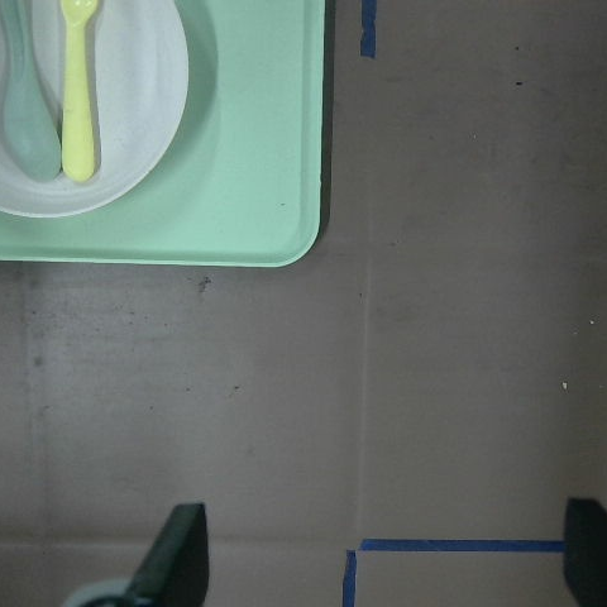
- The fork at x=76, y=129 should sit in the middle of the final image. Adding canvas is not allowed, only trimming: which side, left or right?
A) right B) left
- A
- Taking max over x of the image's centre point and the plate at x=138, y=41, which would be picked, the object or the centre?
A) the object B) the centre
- B
